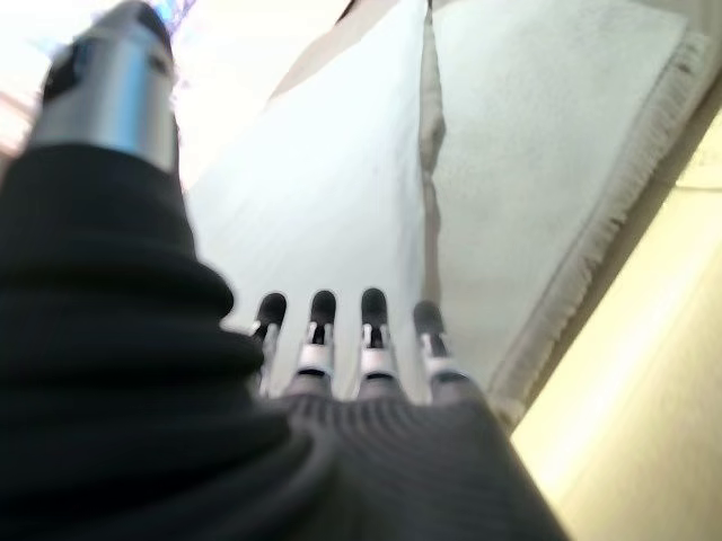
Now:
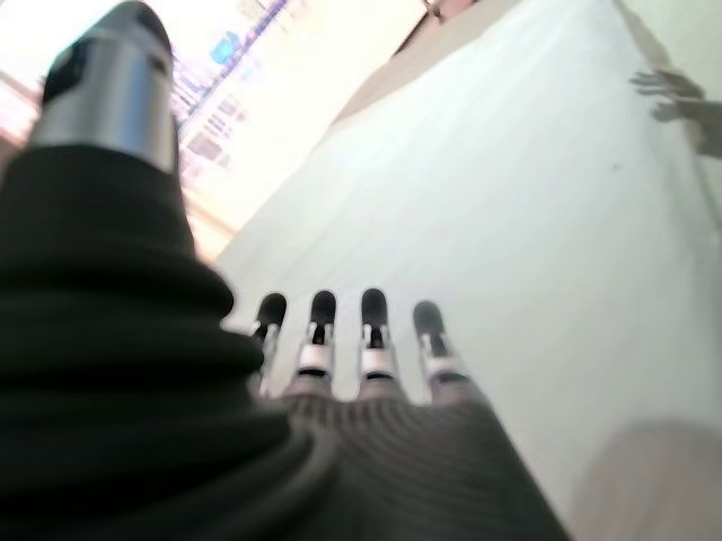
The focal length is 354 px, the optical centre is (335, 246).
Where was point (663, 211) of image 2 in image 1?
[407, 204]
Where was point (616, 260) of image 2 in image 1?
[378, 234]
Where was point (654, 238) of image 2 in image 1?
[398, 220]
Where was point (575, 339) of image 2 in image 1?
[352, 279]
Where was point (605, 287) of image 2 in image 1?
[370, 250]
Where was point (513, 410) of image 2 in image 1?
hidden
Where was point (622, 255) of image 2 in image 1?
[381, 231]
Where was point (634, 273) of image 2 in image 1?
[384, 241]
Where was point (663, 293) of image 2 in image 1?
[394, 252]
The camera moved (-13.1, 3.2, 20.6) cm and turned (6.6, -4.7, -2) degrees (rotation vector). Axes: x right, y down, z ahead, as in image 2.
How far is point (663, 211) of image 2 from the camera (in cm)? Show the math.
In image 1: (407, 204)
Lens distortion: too large to triangulate
Depth by eye ≈ 31.9 cm
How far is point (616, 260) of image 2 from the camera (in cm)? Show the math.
In image 1: (378, 234)
Lens distortion: too large to triangulate
Depth by eye ≈ 31.1 cm
